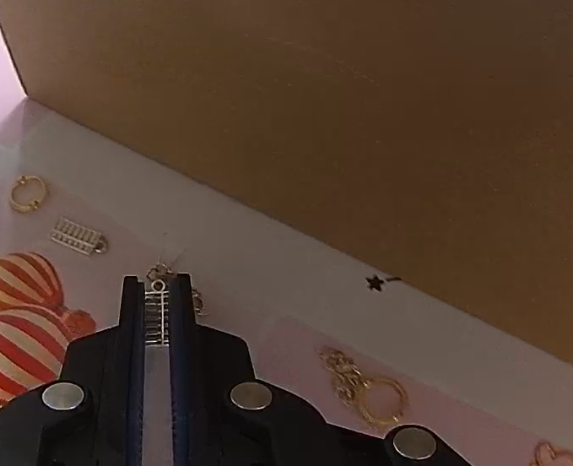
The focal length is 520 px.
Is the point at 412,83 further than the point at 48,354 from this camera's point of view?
No

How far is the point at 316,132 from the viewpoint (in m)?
0.107

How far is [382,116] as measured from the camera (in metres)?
0.095

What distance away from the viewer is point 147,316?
114 millimetres

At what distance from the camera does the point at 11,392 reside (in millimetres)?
109

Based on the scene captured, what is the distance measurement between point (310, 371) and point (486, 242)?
0.166 feet

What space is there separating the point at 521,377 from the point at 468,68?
89mm

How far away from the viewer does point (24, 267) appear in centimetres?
12.7

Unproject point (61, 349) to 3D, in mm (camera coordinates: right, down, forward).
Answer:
(-54, 30, 117)

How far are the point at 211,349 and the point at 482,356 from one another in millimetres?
76

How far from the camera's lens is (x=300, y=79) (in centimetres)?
9.7

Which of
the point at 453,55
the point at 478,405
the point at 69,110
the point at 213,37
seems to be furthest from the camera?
the point at 69,110

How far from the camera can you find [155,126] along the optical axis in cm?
13.5

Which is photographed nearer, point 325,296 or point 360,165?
point 360,165

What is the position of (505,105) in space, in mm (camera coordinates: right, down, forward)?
(37, -19, 79)

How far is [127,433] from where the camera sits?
76mm

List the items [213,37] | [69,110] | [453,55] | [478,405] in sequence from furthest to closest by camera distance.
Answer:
[69,110] > [478,405] > [213,37] > [453,55]

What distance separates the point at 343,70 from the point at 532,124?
0.035m

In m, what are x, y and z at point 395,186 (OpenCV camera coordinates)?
(0.023, -0.009, 0.109)

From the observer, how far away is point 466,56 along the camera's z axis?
0.075 meters

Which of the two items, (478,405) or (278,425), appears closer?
(278,425)
